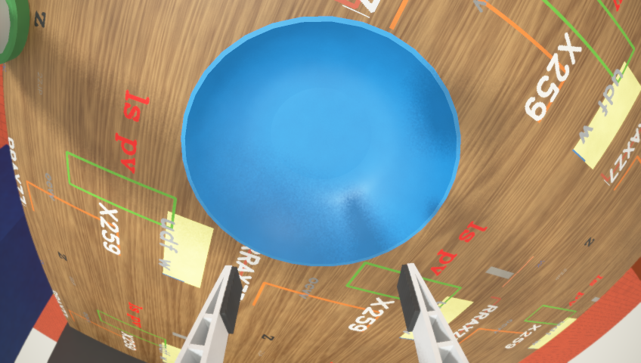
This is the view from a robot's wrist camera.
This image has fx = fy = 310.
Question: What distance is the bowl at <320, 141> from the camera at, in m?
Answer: 0.243 m

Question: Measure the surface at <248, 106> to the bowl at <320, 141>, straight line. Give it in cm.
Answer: 6.4 cm

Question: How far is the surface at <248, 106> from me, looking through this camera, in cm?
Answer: 21.9 cm

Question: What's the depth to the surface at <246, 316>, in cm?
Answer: 39.2 cm

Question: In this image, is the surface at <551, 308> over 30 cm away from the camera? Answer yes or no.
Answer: yes

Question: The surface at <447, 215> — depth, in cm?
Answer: 28.7 cm

